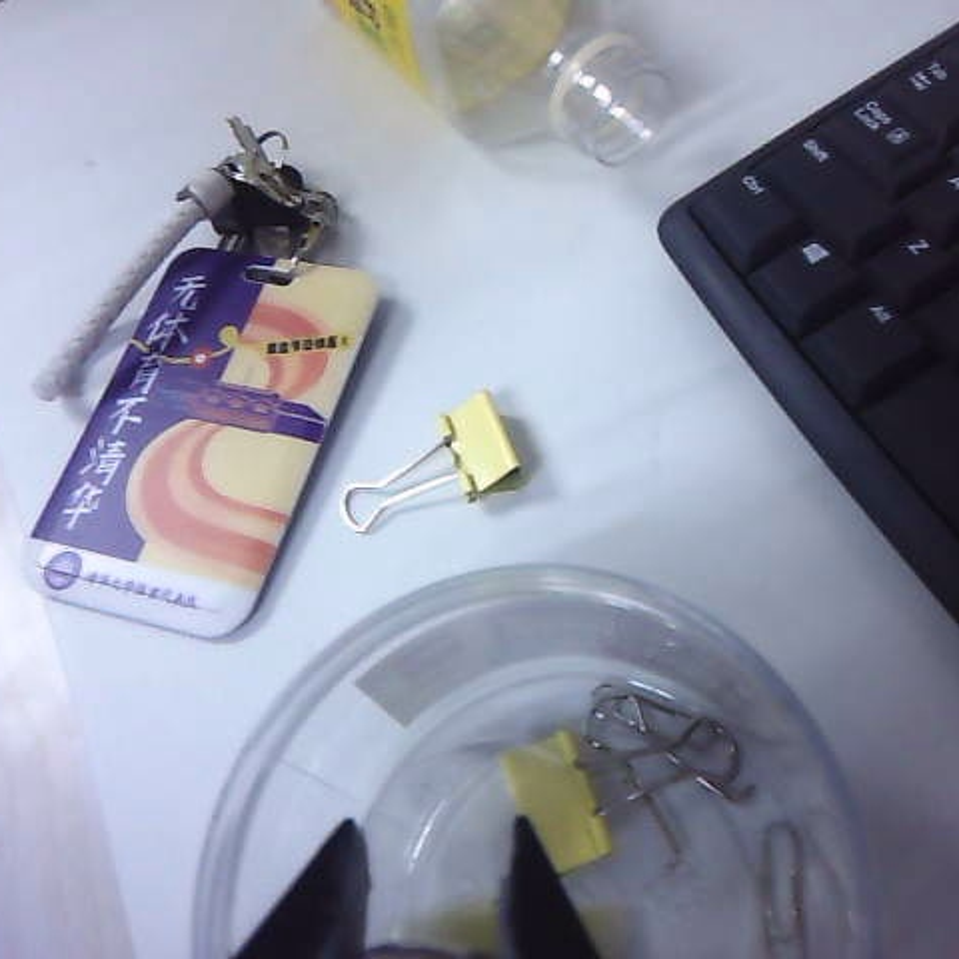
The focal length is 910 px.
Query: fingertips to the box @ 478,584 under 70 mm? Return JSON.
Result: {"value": false}
